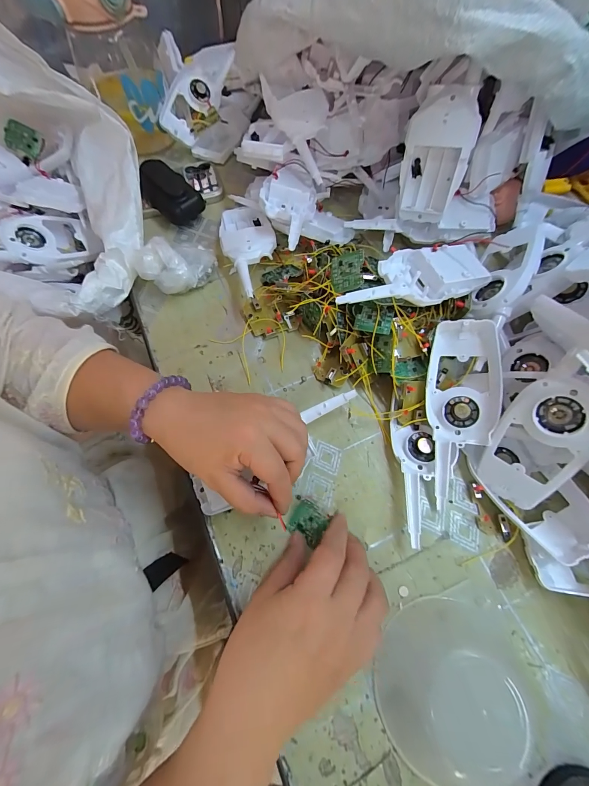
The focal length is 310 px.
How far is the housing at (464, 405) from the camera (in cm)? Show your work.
Opposite edges: (443, 321), (443, 516)
Physical span ≈ 17.4 cm
Apparent span = 516 - 321 = 195 px
Distance from the camera = focal length * physical span / apparent span = 310 * 17.4 / 195 = 27.7 cm
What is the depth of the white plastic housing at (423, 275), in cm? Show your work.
Opposite edges: (336, 297), (487, 282)
Physical span ≈ 14.4 cm
Apparent span = sqrt((487 - 336)^2 + (297 - 282)^2) = 152 px
Distance from the camera = focal length * physical span / apparent span = 310 * 14.4 / 152 = 29.4 cm
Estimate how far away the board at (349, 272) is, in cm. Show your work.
Opposite edges: (346, 251), (346, 292)
Physical span ≈ 4.2 cm
Apparent span = 292 - 251 = 41 px
Distance from the camera = focal length * physical span / apparent span = 310 * 4.2 / 41 = 31.8 cm
